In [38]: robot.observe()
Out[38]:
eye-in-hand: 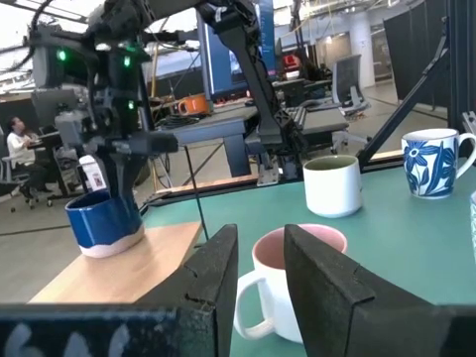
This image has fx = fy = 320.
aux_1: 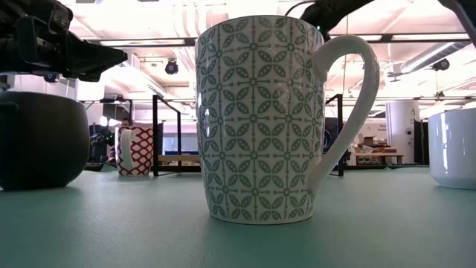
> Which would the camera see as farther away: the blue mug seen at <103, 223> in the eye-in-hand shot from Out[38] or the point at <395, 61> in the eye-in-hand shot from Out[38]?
point at <395, 61> in the eye-in-hand shot from Out[38]
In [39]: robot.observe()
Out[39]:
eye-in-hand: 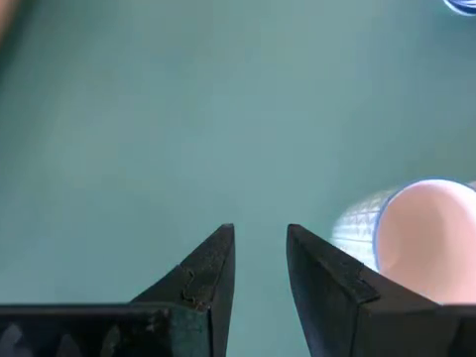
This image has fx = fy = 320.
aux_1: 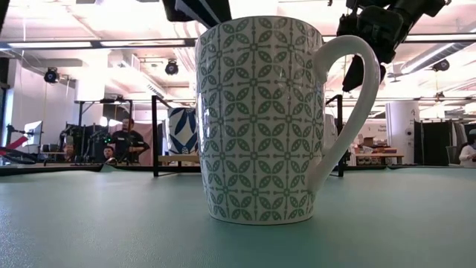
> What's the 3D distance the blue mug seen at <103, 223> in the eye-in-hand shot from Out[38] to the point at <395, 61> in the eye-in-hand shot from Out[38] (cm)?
488.3
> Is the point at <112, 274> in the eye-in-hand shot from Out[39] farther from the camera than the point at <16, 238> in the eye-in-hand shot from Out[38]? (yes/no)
No
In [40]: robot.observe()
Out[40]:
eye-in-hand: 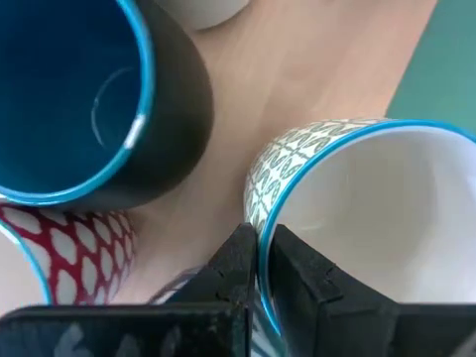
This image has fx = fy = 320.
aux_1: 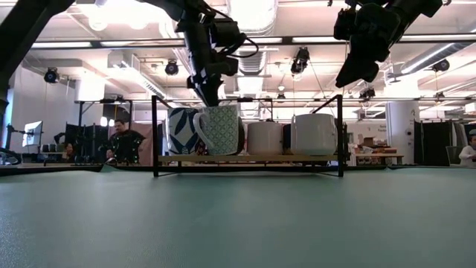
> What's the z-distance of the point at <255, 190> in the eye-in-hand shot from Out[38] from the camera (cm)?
77.3
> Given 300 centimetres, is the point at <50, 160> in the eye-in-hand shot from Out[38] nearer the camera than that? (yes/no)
No
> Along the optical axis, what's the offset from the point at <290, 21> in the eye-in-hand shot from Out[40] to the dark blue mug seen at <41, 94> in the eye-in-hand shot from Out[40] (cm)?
-3.5
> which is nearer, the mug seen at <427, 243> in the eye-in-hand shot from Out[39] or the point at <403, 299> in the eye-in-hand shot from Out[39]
point at <403, 299> in the eye-in-hand shot from Out[39]
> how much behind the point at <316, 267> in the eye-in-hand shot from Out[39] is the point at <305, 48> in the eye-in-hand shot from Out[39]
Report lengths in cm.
22.8
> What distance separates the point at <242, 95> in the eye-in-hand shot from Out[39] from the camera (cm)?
29.8
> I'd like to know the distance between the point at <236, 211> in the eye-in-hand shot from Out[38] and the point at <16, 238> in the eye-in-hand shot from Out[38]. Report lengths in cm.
378.2
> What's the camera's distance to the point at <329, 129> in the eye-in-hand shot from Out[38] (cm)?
115.3
